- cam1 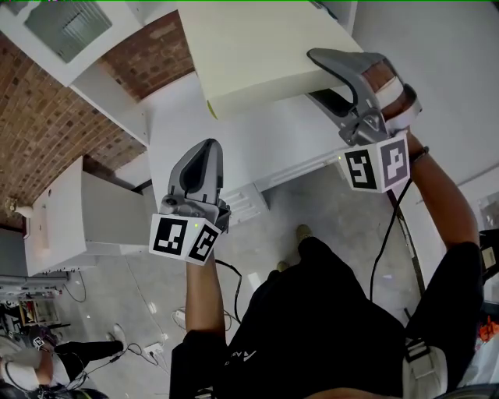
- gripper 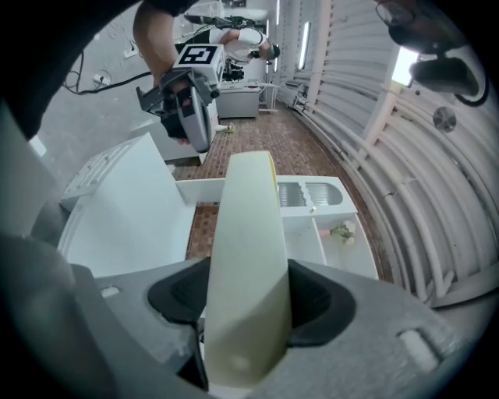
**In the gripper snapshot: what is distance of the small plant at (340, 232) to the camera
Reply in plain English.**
Close to 57.4 centimeters.

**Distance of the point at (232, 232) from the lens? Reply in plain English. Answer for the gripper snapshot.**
Approximately 9.9 centimeters.

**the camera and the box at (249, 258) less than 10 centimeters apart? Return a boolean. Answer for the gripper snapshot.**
True

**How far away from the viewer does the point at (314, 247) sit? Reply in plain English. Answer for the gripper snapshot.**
Roughly 54.9 centimeters from the viewpoint.

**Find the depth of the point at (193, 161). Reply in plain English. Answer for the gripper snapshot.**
Roughly 139.2 centimeters from the viewpoint.

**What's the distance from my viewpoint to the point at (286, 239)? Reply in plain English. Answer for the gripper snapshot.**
Approximately 75.1 centimeters.

